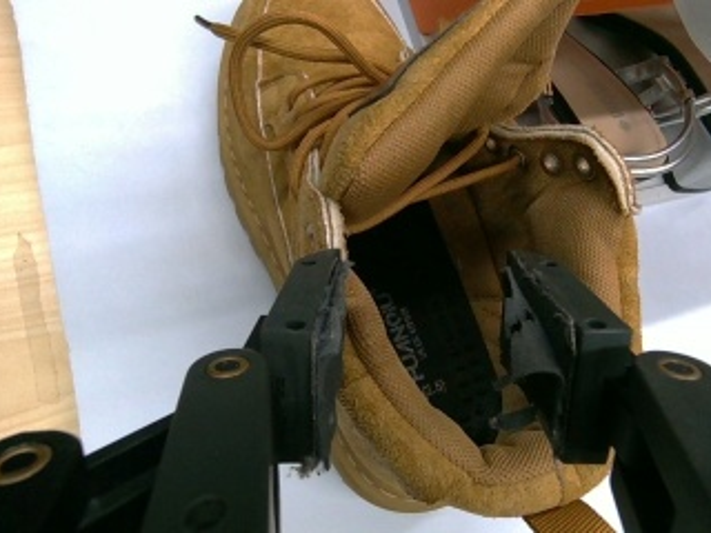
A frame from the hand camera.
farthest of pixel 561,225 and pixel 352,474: pixel 352,474
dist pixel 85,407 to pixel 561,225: 22 cm
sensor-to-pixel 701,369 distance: 7 cm
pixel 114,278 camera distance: 25 cm
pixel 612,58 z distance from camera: 32 cm
